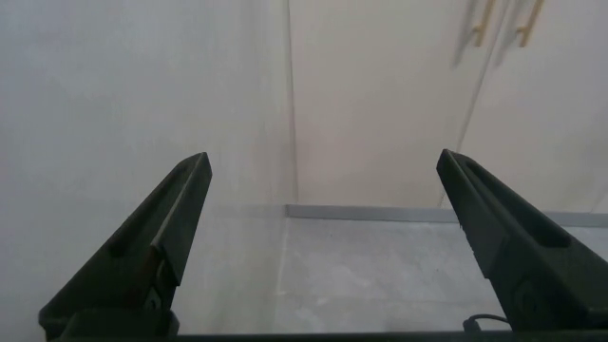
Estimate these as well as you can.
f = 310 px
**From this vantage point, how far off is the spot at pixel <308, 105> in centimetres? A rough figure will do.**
68

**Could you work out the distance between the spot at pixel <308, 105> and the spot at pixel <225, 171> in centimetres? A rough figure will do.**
37

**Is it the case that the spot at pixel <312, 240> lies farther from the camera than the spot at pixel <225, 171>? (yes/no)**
yes

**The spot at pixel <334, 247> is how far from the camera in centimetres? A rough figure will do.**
88

